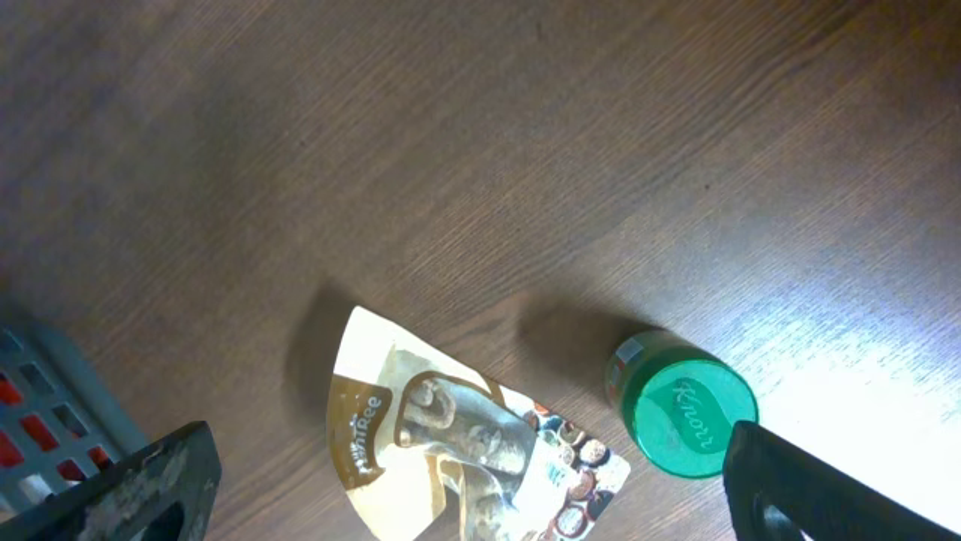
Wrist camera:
Query: Looking at this image, is the green-lidded jar to the left of the gripper?
Options: Yes | No
Result: No
Query: Direction check: does moving the snack pouch to the green-lidded jar mean going left or right in the image?
Options: right | left
Result: right
